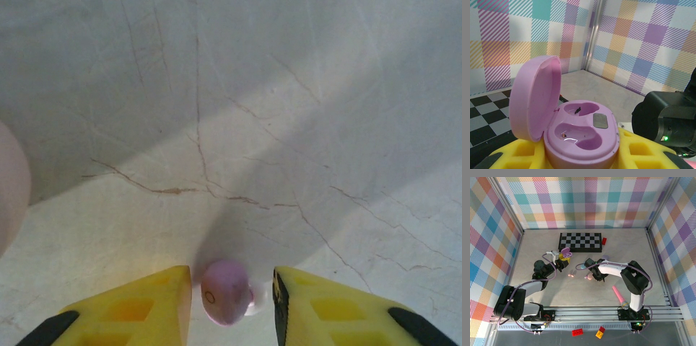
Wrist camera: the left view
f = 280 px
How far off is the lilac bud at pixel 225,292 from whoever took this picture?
About 9.0 cm
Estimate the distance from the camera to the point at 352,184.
About 11.0 cm
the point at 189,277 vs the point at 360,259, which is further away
The point at 360,259
